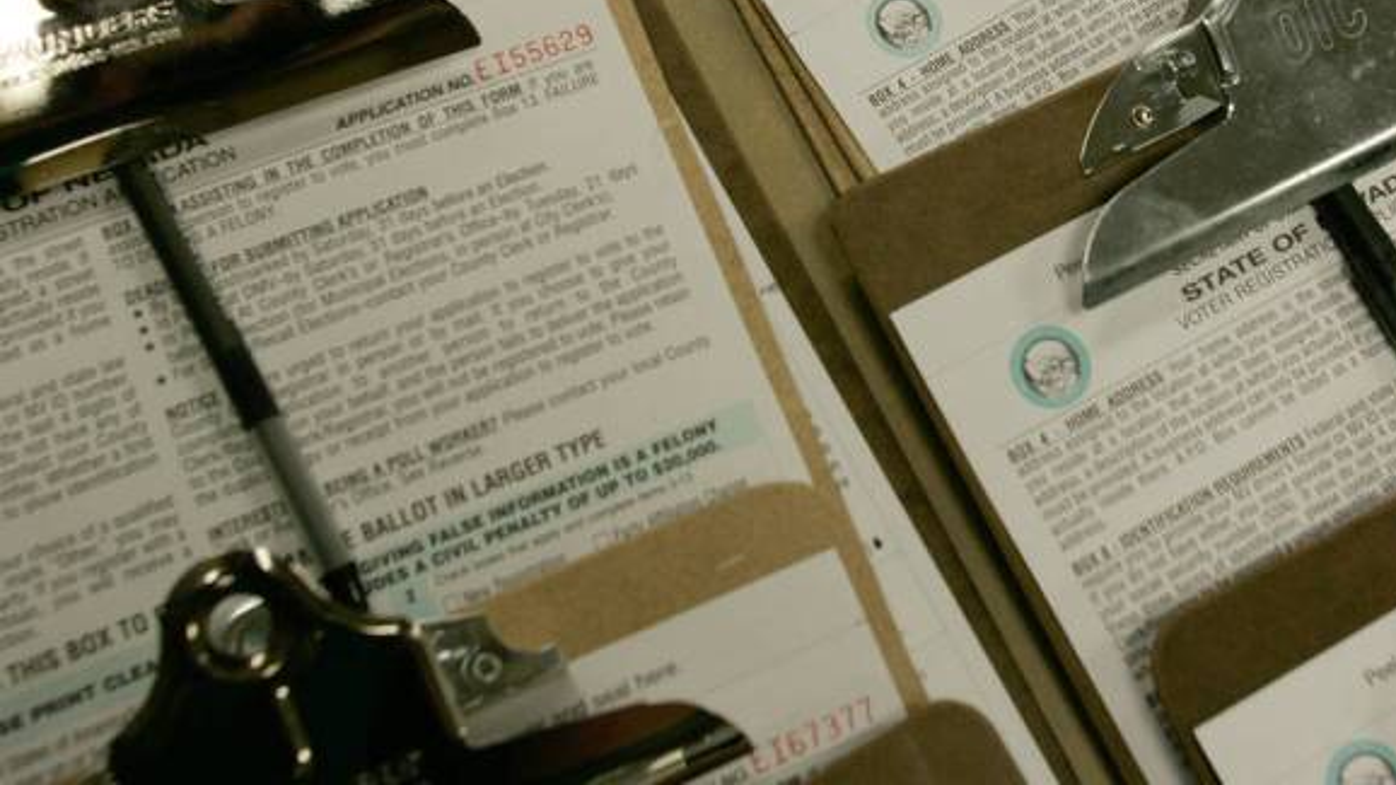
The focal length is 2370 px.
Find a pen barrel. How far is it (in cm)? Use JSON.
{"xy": [242, 378], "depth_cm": 53.5}
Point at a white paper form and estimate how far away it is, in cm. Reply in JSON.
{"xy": [880, 518], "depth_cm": 55.5}
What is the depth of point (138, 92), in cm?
54.7
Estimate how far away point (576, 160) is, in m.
0.56
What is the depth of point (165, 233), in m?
0.55
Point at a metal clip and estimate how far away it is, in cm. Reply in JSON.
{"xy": [1305, 78], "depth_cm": 58.2}
